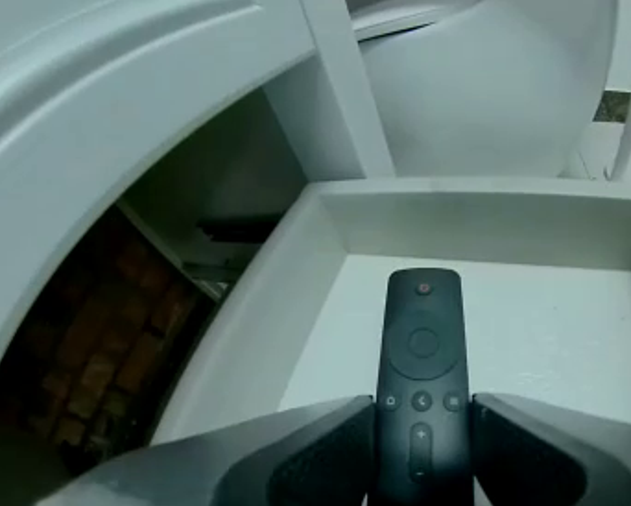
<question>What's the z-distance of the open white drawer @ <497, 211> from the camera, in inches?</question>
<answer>4.9 in.</answer>
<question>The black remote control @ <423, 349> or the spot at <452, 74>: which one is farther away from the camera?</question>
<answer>The spot at <452, 74>.</answer>
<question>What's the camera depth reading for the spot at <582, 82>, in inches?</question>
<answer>11.2 in.</answer>
